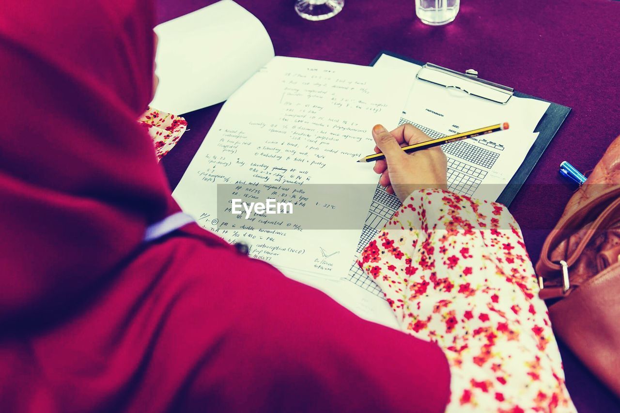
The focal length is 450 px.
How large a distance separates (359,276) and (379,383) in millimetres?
222

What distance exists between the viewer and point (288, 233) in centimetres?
67

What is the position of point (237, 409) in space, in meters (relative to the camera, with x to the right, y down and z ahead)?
(-0.06, 0.17, 0.39)

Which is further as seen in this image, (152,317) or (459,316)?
(459,316)

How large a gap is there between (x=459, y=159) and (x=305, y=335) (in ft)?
1.40

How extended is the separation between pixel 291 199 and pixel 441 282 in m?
0.27

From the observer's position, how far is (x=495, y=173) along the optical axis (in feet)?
2.21

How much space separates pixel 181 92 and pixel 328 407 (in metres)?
0.64

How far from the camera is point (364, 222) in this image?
2.18 feet

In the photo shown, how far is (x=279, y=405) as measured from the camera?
0.40 metres

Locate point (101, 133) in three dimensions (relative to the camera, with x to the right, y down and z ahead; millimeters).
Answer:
(-173, -60, 378)

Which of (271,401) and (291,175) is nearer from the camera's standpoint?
(271,401)

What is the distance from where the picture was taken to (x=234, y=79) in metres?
0.86

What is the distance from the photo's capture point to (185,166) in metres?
0.79

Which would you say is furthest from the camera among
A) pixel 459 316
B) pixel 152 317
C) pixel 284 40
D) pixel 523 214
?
pixel 284 40

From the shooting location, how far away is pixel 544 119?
72 centimetres

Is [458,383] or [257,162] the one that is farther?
[257,162]

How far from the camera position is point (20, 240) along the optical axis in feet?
1.13

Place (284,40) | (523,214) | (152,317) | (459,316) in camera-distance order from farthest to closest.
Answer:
(284,40) → (523,214) → (459,316) → (152,317)

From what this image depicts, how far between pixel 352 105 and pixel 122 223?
51 cm

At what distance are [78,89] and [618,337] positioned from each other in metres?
0.55

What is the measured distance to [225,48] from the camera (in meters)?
0.87

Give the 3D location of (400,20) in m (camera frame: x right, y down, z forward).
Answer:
(0.18, -0.38, 0.92)
